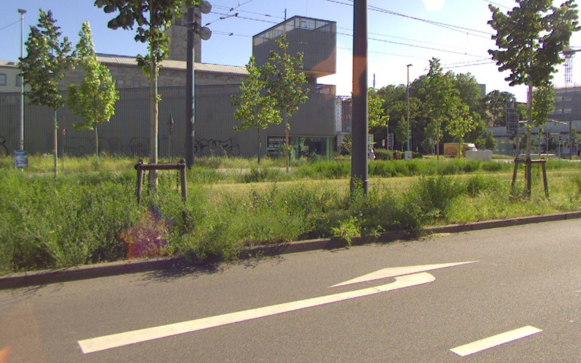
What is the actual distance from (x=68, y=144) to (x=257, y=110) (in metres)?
14.5

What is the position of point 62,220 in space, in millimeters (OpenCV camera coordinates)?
(-2649, 439, 5478)

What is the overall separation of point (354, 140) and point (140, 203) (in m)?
5.49

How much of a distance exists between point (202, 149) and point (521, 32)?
1228 inches

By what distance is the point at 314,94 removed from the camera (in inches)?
1794

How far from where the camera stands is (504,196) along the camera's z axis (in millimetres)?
11713

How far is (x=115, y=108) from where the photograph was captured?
3657 centimetres

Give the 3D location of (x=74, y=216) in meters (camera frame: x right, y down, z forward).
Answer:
(-2.67, 0.41, 5.81)

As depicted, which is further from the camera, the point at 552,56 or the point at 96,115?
the point at 96,115

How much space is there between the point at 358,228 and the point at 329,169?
41.4 feet

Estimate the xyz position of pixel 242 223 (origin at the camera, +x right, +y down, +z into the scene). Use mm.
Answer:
(-720, 601, 7182)

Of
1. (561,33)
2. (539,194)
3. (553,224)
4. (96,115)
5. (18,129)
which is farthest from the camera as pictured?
(96,115)

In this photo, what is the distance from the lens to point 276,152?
3948 cm

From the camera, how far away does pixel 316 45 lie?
45.4 m

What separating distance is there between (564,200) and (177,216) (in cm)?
868

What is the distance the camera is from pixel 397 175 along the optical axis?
775 inches

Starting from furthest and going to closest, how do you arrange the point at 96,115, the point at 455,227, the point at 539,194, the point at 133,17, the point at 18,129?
the point at 96,115, the point at 18,129, the point at 539,194, the point at 455,227, the point at 133,17

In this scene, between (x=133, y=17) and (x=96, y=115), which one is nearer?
(x=133, y=17)

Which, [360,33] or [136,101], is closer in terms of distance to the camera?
[360,33]

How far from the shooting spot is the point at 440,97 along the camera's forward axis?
26.5 metres

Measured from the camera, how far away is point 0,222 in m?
5.04

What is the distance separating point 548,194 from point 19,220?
11377 mm

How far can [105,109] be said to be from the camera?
29.8 meters
